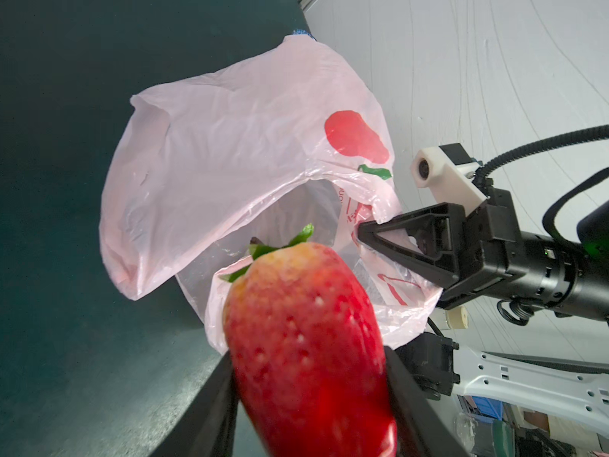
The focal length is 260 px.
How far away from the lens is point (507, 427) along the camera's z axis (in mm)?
649

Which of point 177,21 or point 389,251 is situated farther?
point 177,21

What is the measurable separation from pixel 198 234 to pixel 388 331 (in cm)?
15.7

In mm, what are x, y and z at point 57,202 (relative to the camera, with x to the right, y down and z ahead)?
(-226, -22, 233)

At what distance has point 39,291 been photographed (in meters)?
0.215

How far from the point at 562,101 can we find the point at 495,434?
70.8cm

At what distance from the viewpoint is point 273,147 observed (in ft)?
0.584

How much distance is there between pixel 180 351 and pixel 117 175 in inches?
7.40

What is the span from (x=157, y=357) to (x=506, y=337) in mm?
834

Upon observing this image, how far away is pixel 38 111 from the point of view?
0.775 feet

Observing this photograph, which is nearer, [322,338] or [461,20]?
[322,338]

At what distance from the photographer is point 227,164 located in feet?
0.579

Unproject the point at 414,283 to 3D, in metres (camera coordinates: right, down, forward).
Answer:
(0.090, 0.042, 0.210)

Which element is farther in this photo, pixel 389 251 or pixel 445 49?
pixel 445 49

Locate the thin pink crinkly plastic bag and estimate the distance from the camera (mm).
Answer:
(219, 158), 178 mm

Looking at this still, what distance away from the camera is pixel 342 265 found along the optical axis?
0.303 feet

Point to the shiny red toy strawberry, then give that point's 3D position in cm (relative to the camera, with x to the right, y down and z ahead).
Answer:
(306, 336), at (0.1, 3.0, 7.6)

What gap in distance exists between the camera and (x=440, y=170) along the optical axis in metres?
0.254

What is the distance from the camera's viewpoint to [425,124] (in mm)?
580
